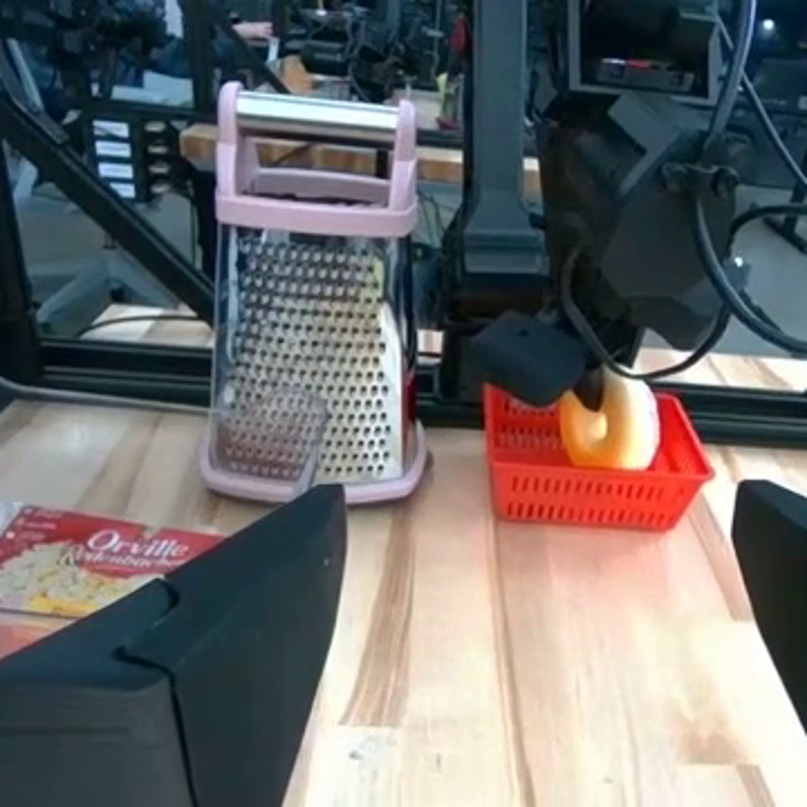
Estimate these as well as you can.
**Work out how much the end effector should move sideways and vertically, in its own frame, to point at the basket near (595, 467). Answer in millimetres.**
right: 62 mm; down: 167 mm

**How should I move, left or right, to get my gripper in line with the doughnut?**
right

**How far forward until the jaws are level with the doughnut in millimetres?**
359 mm

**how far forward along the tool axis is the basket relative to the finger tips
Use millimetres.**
364 mm

